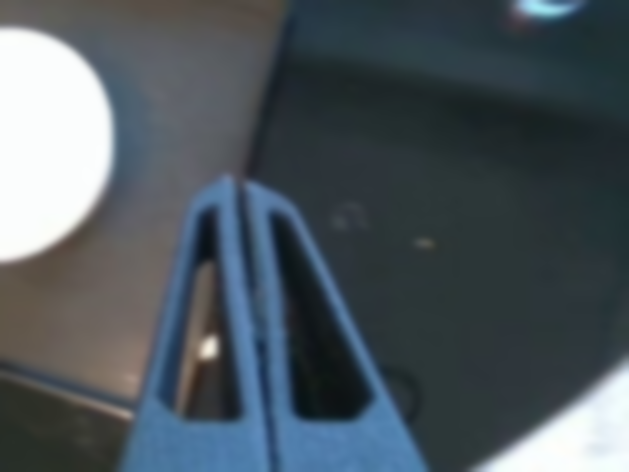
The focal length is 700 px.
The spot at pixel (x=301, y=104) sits 40 cm from the camera.
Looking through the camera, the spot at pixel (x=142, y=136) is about 39 cm away.
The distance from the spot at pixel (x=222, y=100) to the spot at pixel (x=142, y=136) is 5 cm.
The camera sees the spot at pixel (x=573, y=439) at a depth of 80 cm.
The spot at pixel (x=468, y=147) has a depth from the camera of 39 cm.
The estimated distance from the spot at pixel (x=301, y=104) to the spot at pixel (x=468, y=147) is 9 cm.
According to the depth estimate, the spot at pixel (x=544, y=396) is 37 cm from the camera.
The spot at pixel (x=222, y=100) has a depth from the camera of 39 cm.
